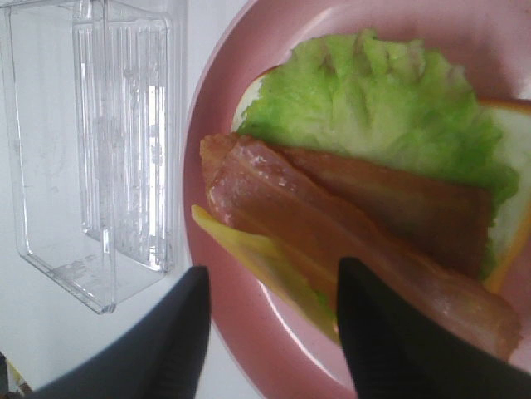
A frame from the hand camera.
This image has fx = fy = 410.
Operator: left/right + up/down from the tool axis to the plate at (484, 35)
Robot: 75 mm to the right, then 69 mm up
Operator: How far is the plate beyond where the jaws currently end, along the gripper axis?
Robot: About 47 mm
